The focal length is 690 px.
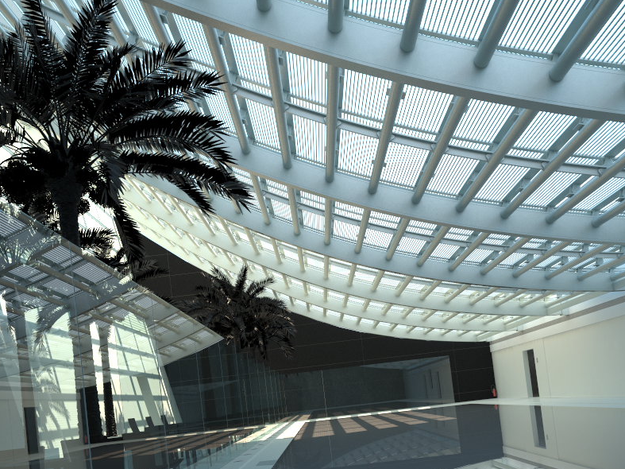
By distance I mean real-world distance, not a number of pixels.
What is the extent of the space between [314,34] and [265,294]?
1203 inches

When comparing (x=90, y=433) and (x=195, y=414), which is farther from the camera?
(x=195, y=414)

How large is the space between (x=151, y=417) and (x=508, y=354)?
30.6 metres

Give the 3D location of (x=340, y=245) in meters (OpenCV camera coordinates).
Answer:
(0.84, 0.35, 21.32)

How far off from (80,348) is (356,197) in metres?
10.1

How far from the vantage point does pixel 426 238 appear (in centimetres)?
1834

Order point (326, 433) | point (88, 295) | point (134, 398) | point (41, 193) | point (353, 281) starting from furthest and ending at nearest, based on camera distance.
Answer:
point (353, 281)
point (326, 433)
point (41, 193)
point (134, 398)
point (88, 295)

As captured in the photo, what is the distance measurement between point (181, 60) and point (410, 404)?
31066 millimetres

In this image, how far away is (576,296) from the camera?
1018 inches

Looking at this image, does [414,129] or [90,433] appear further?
[414,129]

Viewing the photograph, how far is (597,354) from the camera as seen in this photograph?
24405mm

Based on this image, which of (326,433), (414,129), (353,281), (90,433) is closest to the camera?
(90,433)

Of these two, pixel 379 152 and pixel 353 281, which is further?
pixel 353 281

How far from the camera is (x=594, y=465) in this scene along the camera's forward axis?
24.9ft

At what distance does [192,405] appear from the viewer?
1041cm

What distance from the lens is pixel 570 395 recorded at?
27182mm

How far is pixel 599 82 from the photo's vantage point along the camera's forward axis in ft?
30.5

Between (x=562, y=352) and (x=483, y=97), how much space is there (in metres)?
21.1

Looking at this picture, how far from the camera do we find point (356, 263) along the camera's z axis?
69.6ft

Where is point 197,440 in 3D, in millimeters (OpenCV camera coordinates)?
(-1791, 3167, 10357)

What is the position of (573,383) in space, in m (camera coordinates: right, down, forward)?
(10.26, 5.79, 26.79)

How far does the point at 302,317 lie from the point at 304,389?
4331 millimetres

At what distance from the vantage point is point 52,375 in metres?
5.10
